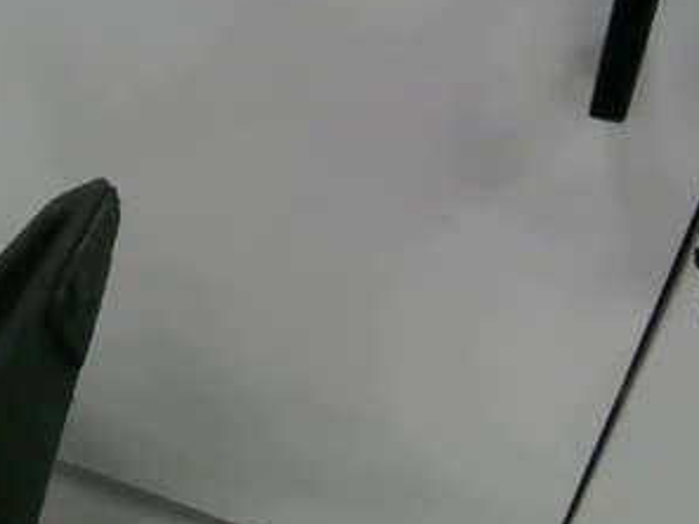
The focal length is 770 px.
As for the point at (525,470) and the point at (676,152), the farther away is the point at (525,470).
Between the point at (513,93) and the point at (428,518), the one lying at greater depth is the point at (428,518).
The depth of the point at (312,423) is 45.0 cm.
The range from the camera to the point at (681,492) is 36.9 cm.
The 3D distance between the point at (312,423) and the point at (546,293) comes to 19.9 cm.
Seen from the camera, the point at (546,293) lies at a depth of 29.6 cm.
